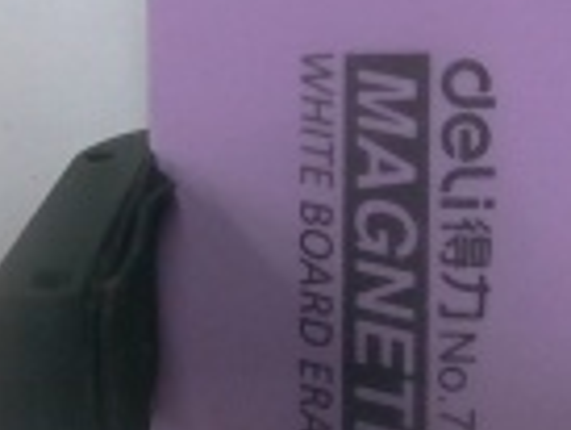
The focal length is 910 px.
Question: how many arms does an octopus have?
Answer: an octopus has eight arms.

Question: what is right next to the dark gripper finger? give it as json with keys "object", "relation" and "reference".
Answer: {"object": "purple whiteboard eraser", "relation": "next to", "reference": "dark gripper finger"}

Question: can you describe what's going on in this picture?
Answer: it's a blurry close-up of a purple deli whiteboard eraser with dark lettering running sideways down it. a dark gripper finger comes in from the left and sits right by the eraser's edge. the bit of background at the top left is plain and pale grey.

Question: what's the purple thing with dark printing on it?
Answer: it's a magnetic whiteboard eraser.

Question: Tell me the distance from the camera to the surface at [68, 43]. Report lengths in millimeters.
Answer: 174 millimetres

